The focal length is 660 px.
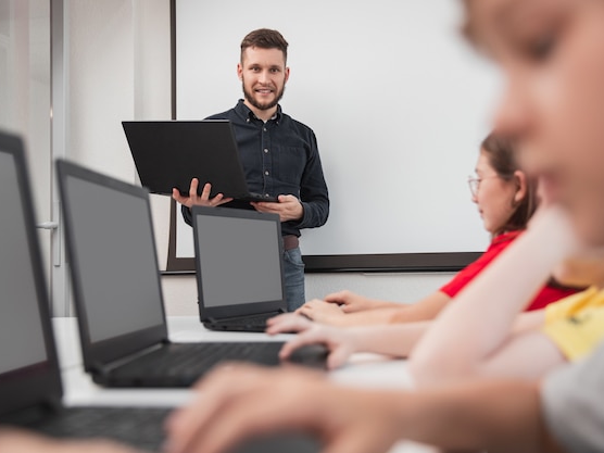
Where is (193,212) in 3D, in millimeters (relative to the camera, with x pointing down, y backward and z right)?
(-32, -1516, -247)

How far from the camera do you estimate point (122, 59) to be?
10.5 feet

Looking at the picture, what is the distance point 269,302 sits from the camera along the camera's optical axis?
1803mm

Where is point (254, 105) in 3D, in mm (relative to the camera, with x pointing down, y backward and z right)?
(-514, -2830, -201)

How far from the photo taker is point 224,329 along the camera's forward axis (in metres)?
1.53

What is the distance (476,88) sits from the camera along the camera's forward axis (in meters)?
2.98

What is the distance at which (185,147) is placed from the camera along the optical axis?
6.85 feet

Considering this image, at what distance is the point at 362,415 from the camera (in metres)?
0.37

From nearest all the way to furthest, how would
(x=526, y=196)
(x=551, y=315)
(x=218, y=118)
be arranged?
(x=551, y=315) < (x=526, y=196) < (x=218, y=118)

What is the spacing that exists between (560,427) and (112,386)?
59 cm

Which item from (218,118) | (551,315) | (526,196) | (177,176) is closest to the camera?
(551,315)

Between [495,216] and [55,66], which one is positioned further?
[55,66]

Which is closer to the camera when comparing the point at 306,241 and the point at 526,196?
the point at 526,196

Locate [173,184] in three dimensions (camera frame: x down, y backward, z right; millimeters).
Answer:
(-141, -2210, -428)

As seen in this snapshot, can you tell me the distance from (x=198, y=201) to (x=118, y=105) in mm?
1238

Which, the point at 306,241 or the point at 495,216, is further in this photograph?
the point at 306,241

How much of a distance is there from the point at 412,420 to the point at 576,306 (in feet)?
1.89

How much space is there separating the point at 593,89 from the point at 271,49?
255cm

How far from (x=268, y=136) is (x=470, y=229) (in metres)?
0.98

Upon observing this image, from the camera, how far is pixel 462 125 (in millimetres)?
2972

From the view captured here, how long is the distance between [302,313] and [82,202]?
2.67ft

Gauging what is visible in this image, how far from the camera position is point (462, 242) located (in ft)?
9.65

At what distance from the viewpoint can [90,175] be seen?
997 millimetres
